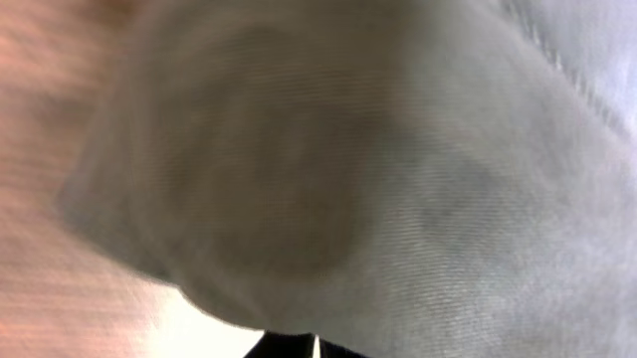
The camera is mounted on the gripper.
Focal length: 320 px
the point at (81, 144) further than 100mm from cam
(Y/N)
N
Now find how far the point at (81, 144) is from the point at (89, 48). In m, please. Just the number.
0.023
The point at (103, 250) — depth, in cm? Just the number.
8.8
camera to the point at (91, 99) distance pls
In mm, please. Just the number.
73
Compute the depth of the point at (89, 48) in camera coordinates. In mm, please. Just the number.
69
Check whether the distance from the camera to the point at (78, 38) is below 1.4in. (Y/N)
N
